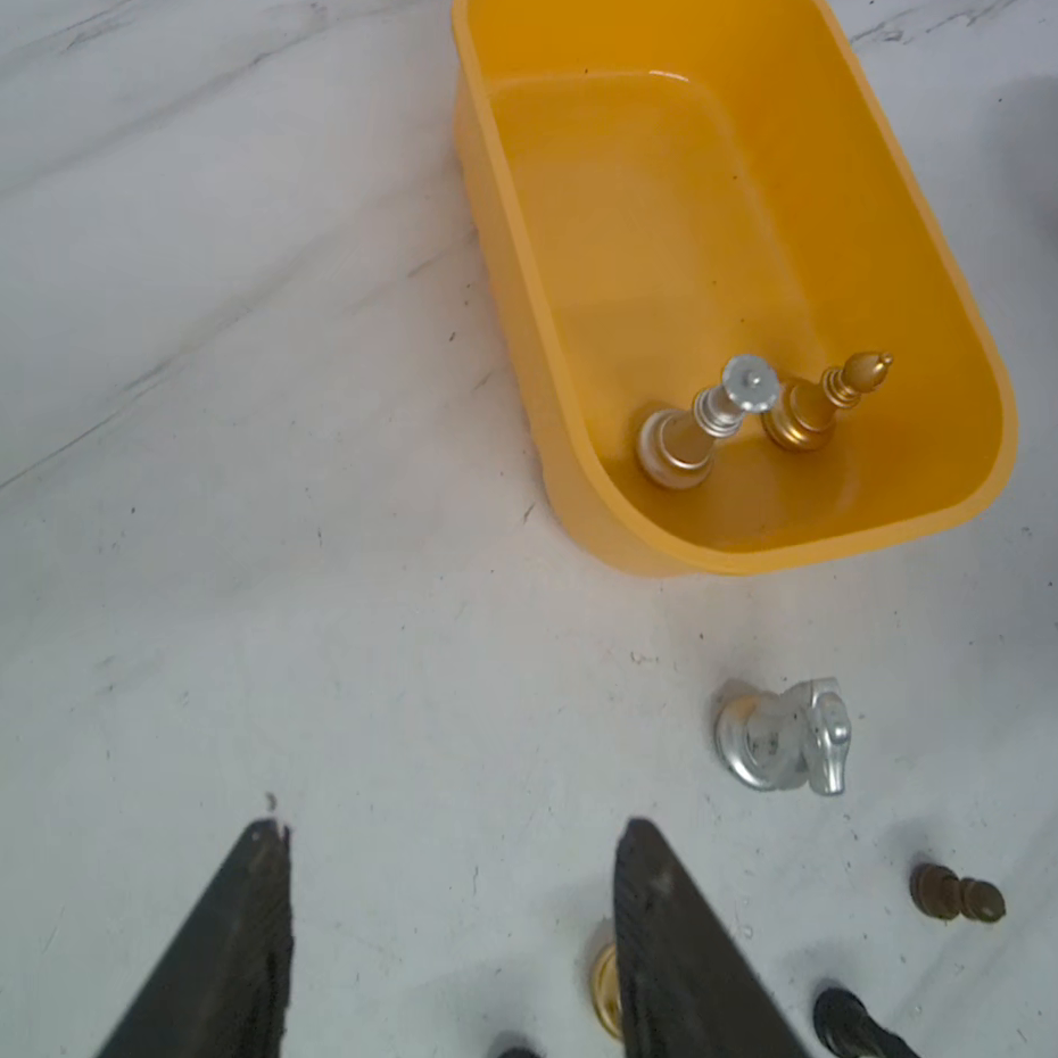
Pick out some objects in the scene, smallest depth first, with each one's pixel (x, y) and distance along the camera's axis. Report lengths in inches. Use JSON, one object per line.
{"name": "brown chess pawn", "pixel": [937, 892], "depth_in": 10.0}
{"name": "gold chess piece", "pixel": [806, 415], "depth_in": 11.7}

